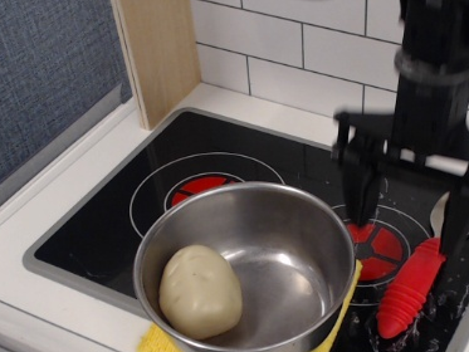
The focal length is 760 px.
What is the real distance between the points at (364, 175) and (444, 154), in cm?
5.0
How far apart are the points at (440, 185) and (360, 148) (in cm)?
4.9
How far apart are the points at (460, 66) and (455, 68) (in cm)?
0.6
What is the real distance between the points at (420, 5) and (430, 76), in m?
0.03
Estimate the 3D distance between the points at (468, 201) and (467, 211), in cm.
0.7
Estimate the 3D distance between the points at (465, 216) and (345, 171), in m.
0.07
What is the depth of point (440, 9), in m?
0.35
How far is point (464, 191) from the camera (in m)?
0.41
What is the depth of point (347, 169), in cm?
42.9
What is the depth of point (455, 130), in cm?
41.2
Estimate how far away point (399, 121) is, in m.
0.40
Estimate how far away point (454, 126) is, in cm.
40.6
